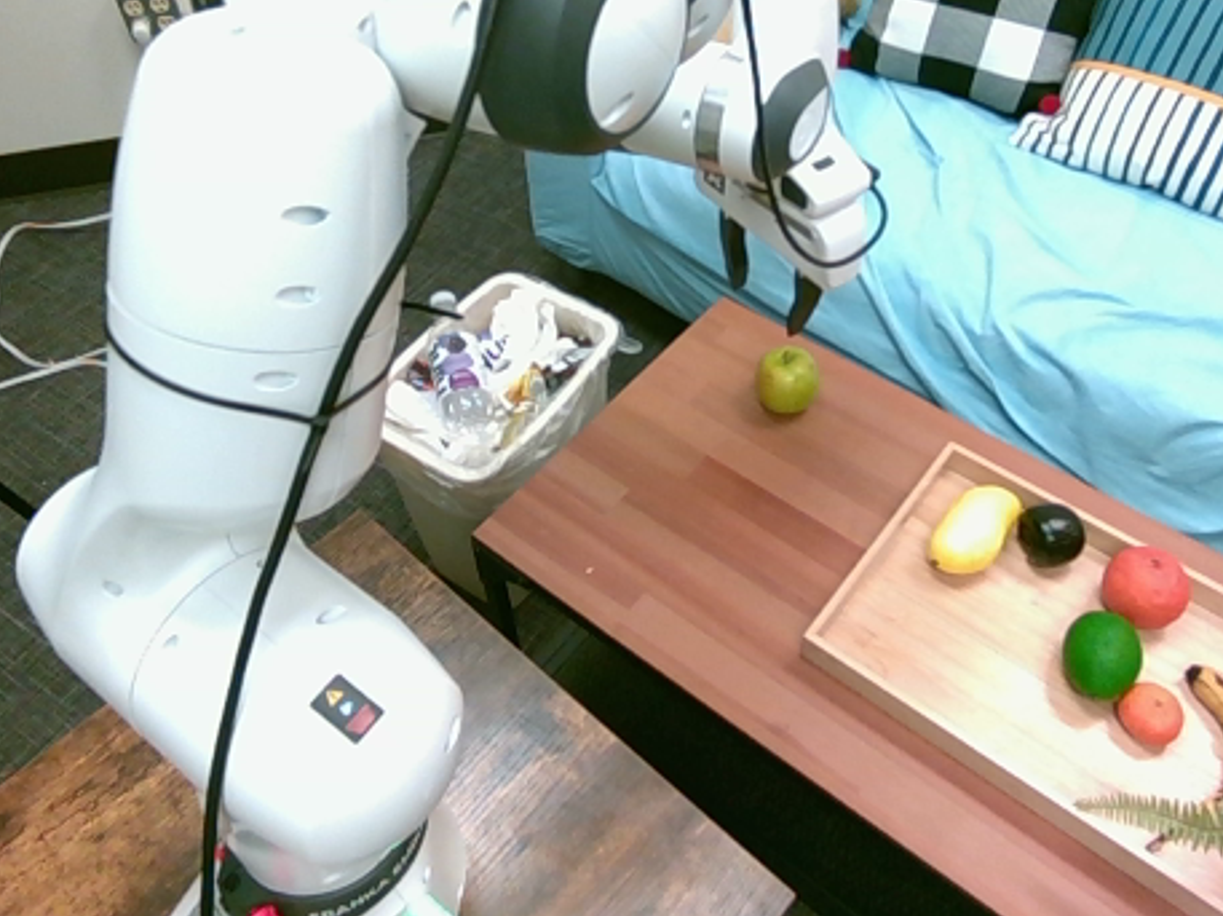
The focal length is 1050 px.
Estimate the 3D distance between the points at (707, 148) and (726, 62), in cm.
6.4
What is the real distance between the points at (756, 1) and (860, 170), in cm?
17.2
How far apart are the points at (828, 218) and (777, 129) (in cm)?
13.7
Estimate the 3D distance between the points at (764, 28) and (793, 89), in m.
0.057
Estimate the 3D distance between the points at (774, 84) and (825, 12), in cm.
9.0
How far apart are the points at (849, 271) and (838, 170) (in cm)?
9.2
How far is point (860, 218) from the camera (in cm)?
89.7
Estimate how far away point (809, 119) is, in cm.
79.7
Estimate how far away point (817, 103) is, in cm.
79.9
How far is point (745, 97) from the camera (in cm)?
76.7
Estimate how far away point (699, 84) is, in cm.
78.1
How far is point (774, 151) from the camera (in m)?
0.780
